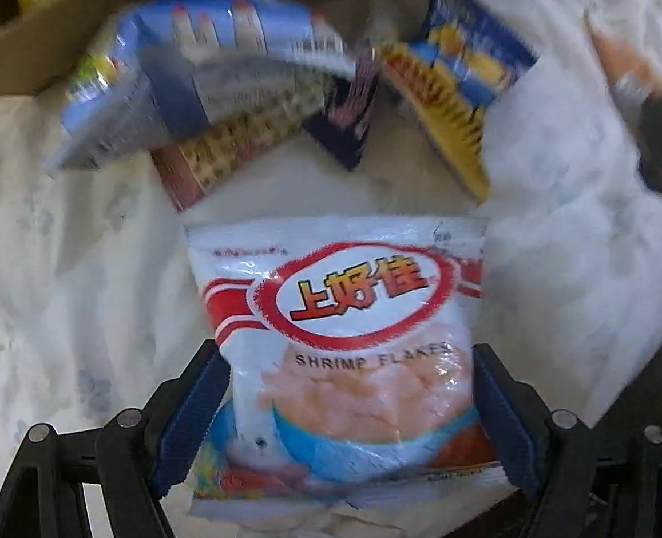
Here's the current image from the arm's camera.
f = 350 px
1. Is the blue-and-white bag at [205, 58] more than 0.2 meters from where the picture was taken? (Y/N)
N
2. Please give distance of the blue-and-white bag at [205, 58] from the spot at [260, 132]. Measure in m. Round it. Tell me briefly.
I'd say 0.06 meters.
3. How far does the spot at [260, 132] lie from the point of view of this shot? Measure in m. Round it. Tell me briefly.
Its depth is about 0.14 meters.
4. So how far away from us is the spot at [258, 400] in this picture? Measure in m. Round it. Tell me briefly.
Around 0.09 meters.
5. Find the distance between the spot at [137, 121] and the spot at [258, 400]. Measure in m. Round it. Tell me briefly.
Estimated: 0.09 meters.
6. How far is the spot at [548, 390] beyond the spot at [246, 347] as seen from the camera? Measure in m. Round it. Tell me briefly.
Around 0.06 meters deeper.
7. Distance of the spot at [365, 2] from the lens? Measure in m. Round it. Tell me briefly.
Depth: 0.15 meters.
